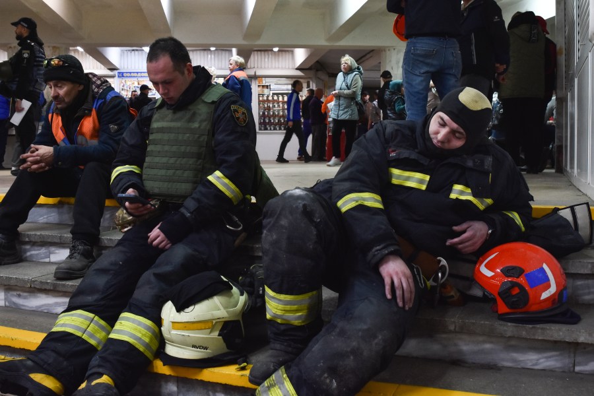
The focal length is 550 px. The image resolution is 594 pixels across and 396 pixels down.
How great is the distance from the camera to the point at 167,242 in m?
2.62

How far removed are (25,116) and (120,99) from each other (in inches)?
162

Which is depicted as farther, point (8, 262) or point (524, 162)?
point (524, 162)

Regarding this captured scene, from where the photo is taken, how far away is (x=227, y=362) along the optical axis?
230 cm

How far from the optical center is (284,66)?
17.2 m

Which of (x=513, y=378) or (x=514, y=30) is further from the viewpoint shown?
(x=514, y=30)

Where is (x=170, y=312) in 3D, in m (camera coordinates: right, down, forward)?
(-0.53, 0.48, 2.29)

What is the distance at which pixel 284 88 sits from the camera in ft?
56.3

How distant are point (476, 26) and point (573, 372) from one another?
279cm

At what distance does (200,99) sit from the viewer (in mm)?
2859

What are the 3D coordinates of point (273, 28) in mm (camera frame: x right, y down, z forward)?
(-527, -3824, 12328)

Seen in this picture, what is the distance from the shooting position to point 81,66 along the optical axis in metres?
3.38

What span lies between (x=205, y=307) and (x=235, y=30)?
10.9 m

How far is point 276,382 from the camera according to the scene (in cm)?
192

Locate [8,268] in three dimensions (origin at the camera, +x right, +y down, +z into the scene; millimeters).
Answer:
(-1764, 430, 3348)

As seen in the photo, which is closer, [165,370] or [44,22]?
[165,370]

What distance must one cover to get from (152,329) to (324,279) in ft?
2.50

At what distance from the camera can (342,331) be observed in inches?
75.1

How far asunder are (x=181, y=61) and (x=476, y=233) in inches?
65.9

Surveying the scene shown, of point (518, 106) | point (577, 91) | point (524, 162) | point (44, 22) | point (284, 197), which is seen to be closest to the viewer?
point (284, 197)

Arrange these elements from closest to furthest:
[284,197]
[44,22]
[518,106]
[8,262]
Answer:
[284,197] < [8,262] < [518,106] < [44,22]

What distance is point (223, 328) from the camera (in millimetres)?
2309

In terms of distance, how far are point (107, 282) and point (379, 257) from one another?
130cm
